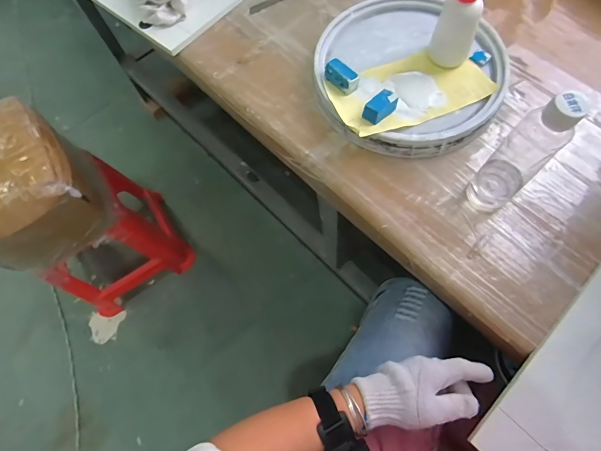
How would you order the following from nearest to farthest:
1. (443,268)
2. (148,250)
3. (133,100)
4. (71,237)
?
(443,268) → (71,237) → (148,250) → (133,100)

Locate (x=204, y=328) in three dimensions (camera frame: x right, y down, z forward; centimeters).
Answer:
(-33.2, 35.5, 124.3)

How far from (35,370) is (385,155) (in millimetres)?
1342

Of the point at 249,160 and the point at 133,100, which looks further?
the point at 133,100

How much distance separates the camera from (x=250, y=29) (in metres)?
0.640

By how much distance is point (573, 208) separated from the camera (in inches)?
18.49

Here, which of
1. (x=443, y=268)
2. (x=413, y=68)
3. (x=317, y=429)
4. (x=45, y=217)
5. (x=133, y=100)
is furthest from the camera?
(x=133, y=100)

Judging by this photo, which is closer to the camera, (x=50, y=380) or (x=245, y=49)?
(x=245, y=49)

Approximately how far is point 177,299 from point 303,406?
0.998 meters

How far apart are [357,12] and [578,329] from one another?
56.7cm

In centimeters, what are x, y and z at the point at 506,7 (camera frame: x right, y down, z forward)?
(38.0, -40.1, 63.5)

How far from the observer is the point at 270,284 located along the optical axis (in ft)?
4.030

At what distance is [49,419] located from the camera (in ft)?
3.754

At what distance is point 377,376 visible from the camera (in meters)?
0.407

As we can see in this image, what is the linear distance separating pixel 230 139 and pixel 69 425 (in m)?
1.031

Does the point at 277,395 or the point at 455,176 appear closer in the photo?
the point at 455,176

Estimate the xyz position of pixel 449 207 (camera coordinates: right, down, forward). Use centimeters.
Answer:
(20.8, -2.5, 48.3)

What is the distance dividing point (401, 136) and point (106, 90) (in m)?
1.591

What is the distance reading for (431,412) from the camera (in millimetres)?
372

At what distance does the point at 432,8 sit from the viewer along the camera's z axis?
0.562m

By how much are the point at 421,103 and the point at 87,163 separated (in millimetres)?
872

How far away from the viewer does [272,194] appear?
1124mm

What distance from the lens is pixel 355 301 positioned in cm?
110.5
